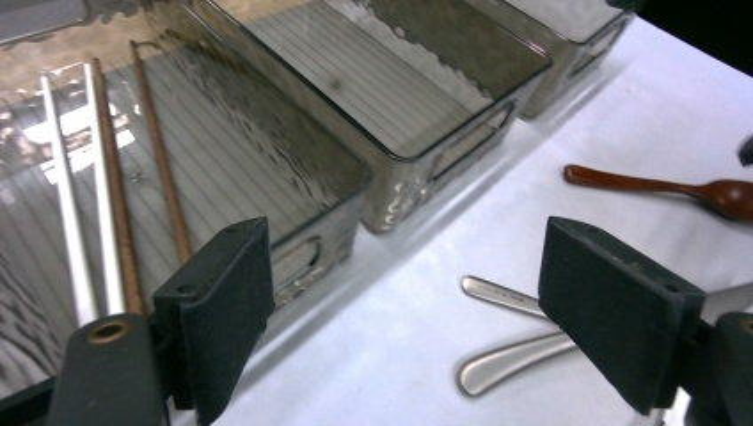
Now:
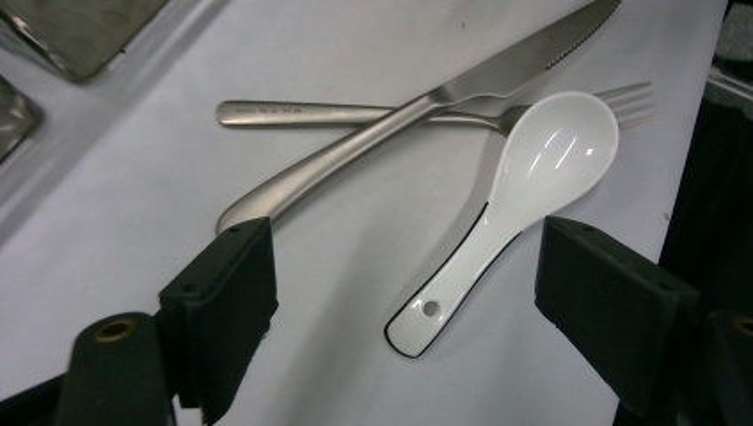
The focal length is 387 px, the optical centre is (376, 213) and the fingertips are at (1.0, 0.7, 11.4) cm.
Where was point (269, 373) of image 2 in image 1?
out of view
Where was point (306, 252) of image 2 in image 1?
[516, 414]
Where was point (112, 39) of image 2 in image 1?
[400, 210]
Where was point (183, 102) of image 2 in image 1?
[439, 266]
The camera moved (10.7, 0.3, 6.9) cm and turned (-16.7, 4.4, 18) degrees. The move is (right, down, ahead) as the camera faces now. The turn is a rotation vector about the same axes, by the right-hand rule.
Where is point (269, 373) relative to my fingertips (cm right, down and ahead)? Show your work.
In image 1: out of view, so can't triangulate
Depth by eye ~ 14.3 cm
Right of the camera = (x - centre x) * depth / focal length = (269 - 376) * 14.3 / 387 = -4.0 cm
Down from the camera = (y - centre y) * depth / focal length = (373 - 213) * 14.3 / 387 = 5.9 cm
From the fingertips = (right, down, depth) - fingertips = (-4.0, 5.9, 14.3) - (1.0, 0.7, 11.4) = (-5.0, 5.2, 2.9) cm
Between the fingers? no
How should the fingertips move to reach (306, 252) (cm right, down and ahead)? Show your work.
In image 1: (516, 414)
Lens distortion: small
With the camera's turn undone = (516, 414) rotated by (16.7, -4.4, -18) degrees = (506, 243)
Shift in x = 506 - 306 = 200 px
Pixels from centre = 506 - 376 = 130 px
Depth = (focal length * move right - pixels from centre * move ahead) / shift = (387 * 10.7 - 130 * 6.9) / 200 = (4140.9 - 897) / 200 = 3243.9 / 200 = 16.2 cm
Right of the camera = (x - centre x) * depth / focal length = (306 - 376) * 16.2 / 387 = -2.9 cm
Down from the camera = (y - centre y) * depth / focal length = (252 - 213) * 16.2 / 387 = 1.6 cm
From the fingertips = (right, down, depth) - fingertips = (-2.9, 1.6, 16.2) - (1.0, 0.7, 11.4) = (-3.9, 0.9, 4.8) cm
Between the fingers? no
